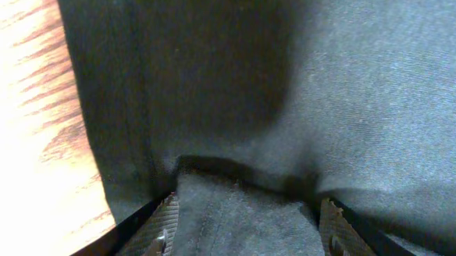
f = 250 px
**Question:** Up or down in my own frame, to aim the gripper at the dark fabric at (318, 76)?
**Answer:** up

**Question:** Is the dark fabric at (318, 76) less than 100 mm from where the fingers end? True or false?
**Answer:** true

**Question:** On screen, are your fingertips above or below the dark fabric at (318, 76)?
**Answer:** below

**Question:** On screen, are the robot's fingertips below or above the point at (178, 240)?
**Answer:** above

